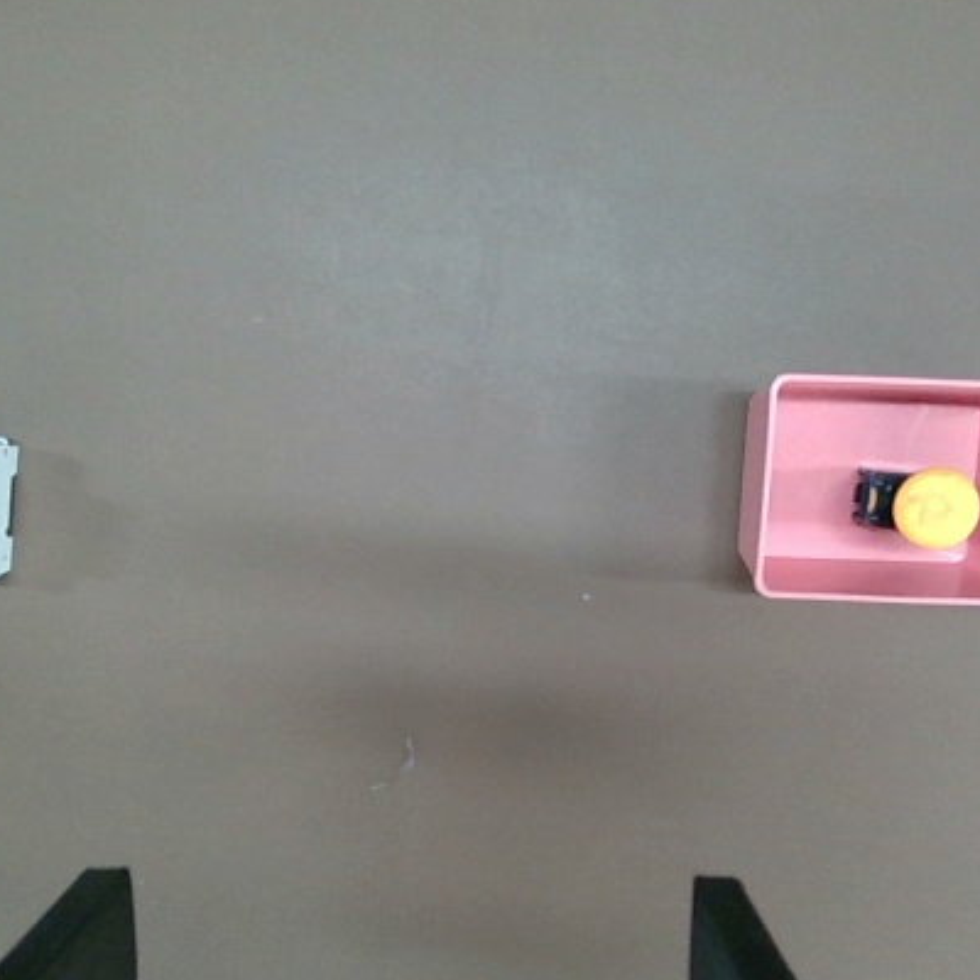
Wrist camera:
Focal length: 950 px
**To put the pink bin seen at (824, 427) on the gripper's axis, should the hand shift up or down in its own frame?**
In the tool frame, pointing straight at the pink bin seen at (824, 427) requires the gripper to move up.

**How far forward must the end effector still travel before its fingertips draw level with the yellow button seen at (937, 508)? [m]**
Approx. 0.287 m.

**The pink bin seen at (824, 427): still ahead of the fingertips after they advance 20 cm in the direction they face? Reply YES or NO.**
YES.

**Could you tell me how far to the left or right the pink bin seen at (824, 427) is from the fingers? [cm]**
It comes to 20.2 cm to the right.

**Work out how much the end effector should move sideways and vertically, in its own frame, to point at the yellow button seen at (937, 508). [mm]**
Move 227 mm to the right and 49 mm up.

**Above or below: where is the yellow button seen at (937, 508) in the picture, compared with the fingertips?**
The yellow button seen at (937, 508) appears above the fingertips in the picture.

